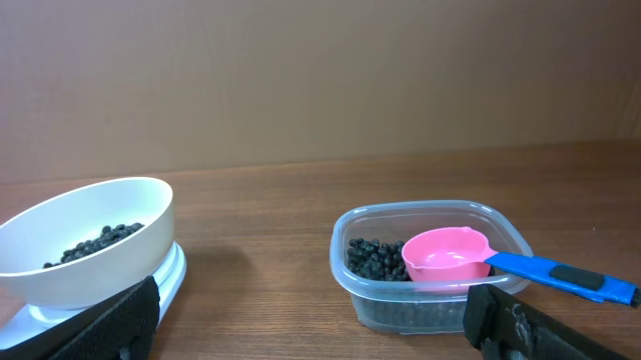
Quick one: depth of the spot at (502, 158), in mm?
It's 560 mm away.
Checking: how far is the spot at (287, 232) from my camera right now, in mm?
About 434 mm from the camera.
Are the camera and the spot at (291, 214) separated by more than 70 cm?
Nope.
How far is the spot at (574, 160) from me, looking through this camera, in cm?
Roughly 52.6 cm from the viewpoint.
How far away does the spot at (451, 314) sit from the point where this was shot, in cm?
Approximately 25.5 cm.
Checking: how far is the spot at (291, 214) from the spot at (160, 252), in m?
About 0.193 m, straight-line.
